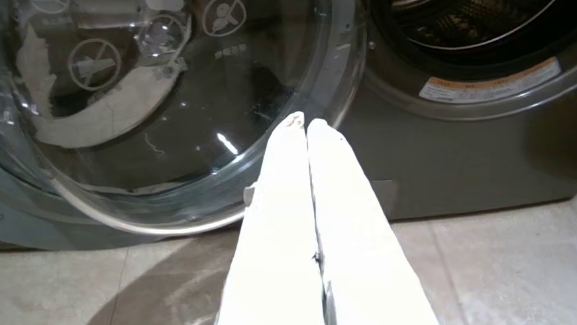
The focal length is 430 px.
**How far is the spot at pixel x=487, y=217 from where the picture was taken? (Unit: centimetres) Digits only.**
95.7

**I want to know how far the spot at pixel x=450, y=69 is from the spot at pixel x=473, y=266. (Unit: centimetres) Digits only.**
40.1

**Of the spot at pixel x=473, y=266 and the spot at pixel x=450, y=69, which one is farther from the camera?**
spot at pixel x=473, y=266

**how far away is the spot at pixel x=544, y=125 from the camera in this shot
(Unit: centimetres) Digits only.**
80.4

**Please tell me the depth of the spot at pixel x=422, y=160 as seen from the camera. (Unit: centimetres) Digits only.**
82.7

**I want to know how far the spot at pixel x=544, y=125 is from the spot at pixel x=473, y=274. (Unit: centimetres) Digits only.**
31.0

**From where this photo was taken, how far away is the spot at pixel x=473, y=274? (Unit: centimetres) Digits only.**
86.2

